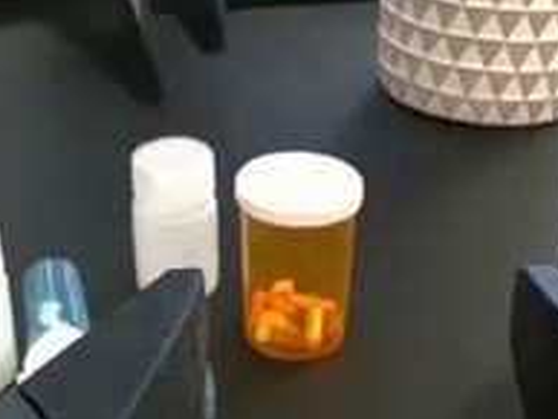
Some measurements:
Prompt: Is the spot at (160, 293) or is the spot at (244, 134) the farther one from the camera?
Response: The spot at (244, 134)

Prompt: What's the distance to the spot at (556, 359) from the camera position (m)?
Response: 0.093 m

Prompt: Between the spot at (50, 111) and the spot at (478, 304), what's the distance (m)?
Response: 0.274 m

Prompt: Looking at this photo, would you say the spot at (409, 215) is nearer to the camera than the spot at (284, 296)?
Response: No

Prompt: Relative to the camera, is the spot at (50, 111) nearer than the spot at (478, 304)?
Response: No

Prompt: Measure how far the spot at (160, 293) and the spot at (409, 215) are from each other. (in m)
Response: 0.353 m

